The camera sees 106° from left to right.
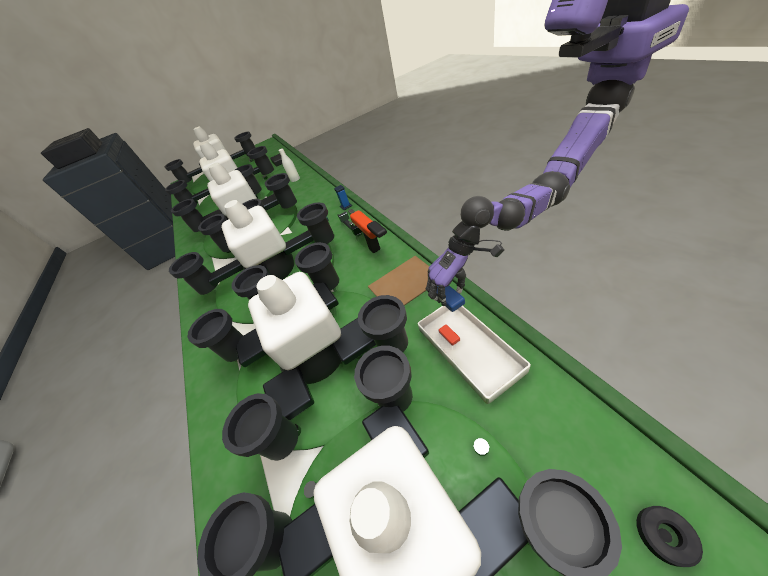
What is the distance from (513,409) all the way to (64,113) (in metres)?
6.10

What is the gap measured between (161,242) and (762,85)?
7.11m

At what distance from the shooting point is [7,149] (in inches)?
148.55

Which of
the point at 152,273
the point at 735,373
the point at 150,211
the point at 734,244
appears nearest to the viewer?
the point at 735,373

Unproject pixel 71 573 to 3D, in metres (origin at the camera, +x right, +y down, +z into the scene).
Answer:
(-1.746, 1.596, 1.630)

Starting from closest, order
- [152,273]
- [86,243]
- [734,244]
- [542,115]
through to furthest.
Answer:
[734,244] < [152,273] < [542,115] < [86,243]

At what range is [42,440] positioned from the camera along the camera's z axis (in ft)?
7.53

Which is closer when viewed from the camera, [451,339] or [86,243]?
[451,339]

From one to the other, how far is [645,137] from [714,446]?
10.337 feet

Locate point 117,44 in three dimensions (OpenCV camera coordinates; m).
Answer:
(-3.435, -3.139, 3.760)

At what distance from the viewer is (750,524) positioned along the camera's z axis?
2.031 feet

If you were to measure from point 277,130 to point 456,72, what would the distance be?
400.7cm

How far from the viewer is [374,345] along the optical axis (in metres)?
0.98

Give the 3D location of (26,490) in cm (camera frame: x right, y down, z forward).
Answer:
(-249.7, 141.4, 203.7)

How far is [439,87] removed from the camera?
5813mm

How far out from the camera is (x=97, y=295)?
3568mm

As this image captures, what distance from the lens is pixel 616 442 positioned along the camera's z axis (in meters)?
0.76

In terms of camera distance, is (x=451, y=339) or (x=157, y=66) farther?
(x=157, y=66)

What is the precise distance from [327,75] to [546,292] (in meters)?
5.30

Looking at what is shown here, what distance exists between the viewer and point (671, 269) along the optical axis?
6.576ft

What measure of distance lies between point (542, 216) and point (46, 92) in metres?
6.07

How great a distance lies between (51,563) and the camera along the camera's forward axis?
168.9 centimetres

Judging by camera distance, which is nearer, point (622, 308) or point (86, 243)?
point (622, 308)
